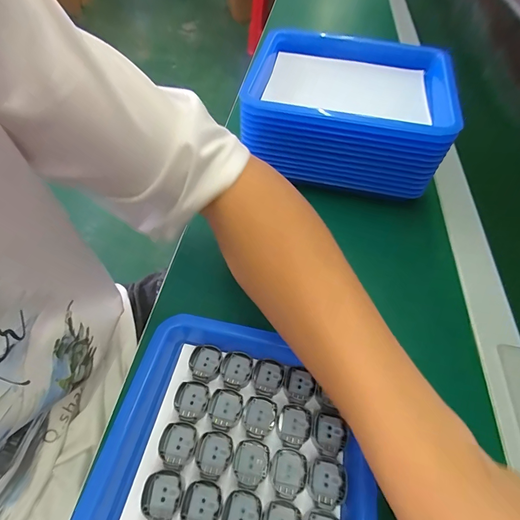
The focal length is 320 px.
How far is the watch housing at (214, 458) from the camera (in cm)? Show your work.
Endpoints: (214, 431), (214, 480)
Real span ≈ 3.4 cm
Apparent span = 480 − 431 = 49 px
Depth = focal length × real span / apparent span = 320 × 3.4 / 49 = 22.2 cm
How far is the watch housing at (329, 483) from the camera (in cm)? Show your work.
Endpoints: (327, 459), (328, 509)
Real span ≈ 3.3 cm
Apparent span = √((328 − 327)² + (509 − 459)²) = 50 px
Depth = focal length × real span / apparent span = 320 × 3.3 / 50 = 21.1 cm
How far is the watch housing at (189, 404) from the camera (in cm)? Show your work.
Endpoints: (191, 381), (191, 422)
Real span ≈ 3.0 cm
Apparent span = 422 − 381 = 41 px
Depth = focal length × real span / apparent span = 320 × 3.0 / 41 = 23.4 cm
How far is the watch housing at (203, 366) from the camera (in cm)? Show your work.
Endpoints: (205, 345), (205, 383)
Real span ≈ 3.0 cm
Apparent span = 383 − 345 = 38 px
Depth = focal length × real span / apparent span = 320 × 3.0 / 38 = 25.3 cm
